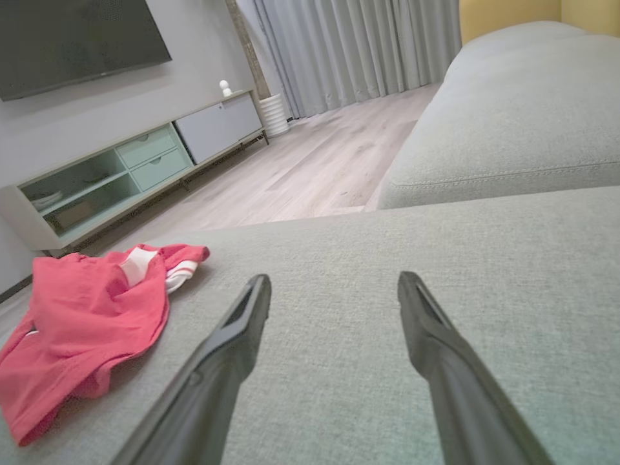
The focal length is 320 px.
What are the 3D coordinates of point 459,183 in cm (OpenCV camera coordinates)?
(21.6, -7.0, 45.2)

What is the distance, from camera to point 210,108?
8.158ft

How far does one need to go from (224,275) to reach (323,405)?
194 mm

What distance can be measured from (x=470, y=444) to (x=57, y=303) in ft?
1.108

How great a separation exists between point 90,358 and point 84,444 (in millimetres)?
55

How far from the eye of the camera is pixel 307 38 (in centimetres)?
347.6

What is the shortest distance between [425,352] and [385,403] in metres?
0.083

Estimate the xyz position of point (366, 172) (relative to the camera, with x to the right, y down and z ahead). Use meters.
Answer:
(0.278, -0.291, 1.572)

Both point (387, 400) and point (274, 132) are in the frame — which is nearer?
point (387, 400)

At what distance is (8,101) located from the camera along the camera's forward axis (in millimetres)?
1790

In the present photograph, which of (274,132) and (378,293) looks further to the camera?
(274,132)

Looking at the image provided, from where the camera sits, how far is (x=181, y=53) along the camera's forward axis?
272.1cm

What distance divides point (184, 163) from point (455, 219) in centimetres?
228.2

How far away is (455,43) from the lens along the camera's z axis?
2923mm

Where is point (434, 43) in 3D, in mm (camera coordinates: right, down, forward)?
(1163, -1755, 2998)

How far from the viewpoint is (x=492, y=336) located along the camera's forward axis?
6.08 inches

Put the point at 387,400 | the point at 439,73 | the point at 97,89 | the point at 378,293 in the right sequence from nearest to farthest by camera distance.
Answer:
the point at 387,400 → the point at 378,293 → the point at 97,89 → the point at 439,73

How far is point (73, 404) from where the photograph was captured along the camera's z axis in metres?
0.226

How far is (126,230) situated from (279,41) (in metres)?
2.681

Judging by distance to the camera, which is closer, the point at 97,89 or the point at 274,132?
the point at 97,89

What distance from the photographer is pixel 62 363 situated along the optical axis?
0.718ft

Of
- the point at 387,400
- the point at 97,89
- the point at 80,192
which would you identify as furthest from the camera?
the point at 97,89

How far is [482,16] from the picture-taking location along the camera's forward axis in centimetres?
210.9
